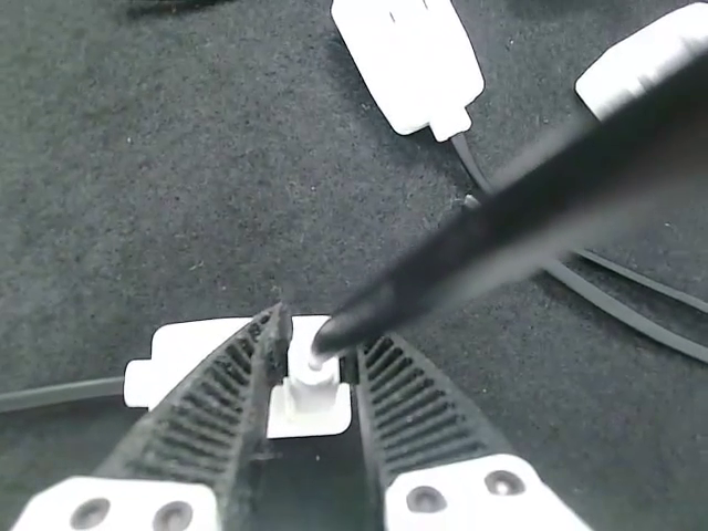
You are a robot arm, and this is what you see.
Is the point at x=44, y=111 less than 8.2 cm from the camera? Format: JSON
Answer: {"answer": false}
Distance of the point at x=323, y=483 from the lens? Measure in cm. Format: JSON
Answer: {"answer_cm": 13.8}
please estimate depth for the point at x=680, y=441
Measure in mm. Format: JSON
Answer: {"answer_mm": 149}
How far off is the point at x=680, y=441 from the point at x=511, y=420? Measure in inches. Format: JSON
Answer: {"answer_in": 2.1}
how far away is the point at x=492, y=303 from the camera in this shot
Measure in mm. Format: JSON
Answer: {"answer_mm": 153}
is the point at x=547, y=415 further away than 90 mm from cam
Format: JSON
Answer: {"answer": true}
